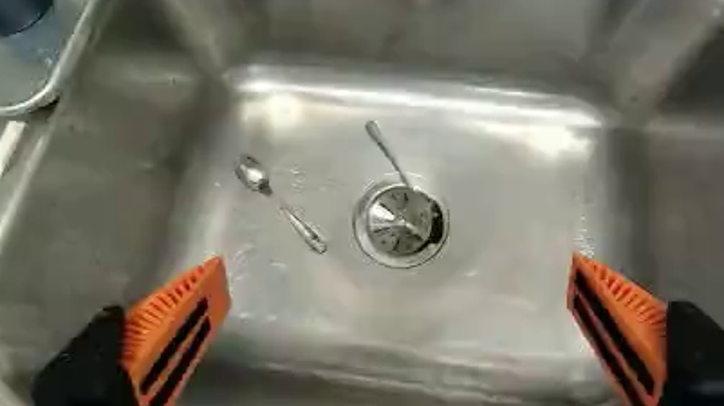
(1) Is the round drain's width under 20 centimeters? Write 1 for yes and 0 for no.
Solution: 1
(2) What's the depth to the round drain? Tell me briefly.
Solution: Roughly 51.4 centimeters.
